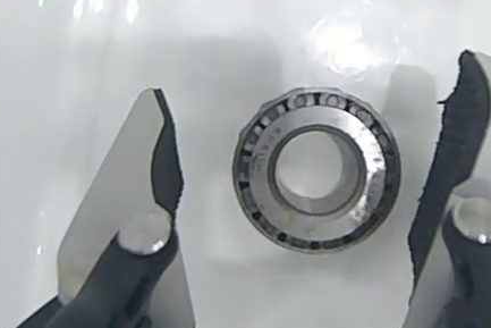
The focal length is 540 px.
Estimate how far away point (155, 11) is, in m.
0.135
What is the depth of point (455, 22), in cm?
13.6
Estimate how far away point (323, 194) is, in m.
0.134
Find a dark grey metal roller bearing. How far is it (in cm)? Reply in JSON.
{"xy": [316, 161], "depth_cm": 13.3}
